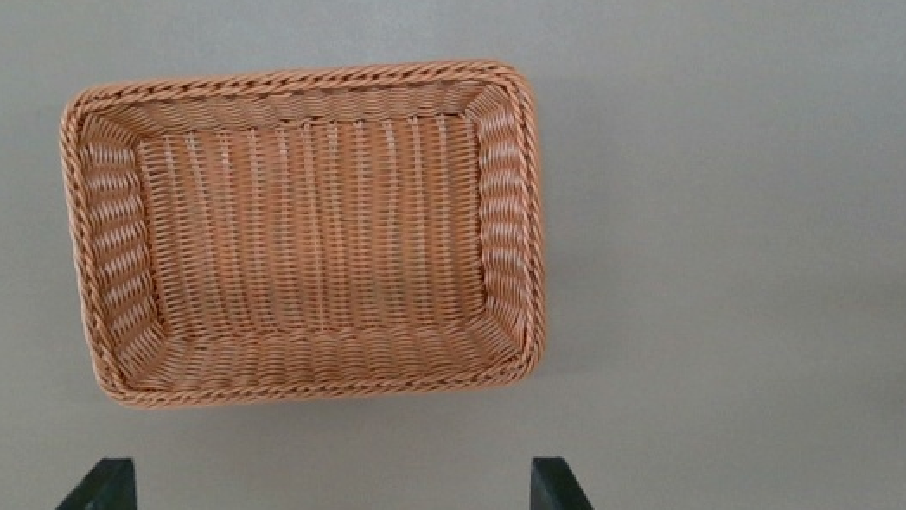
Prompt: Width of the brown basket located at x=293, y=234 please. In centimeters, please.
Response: 24.1

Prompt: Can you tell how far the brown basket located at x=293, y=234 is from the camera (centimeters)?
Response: 54.7

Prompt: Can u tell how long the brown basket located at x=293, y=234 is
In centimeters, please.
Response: 33.8

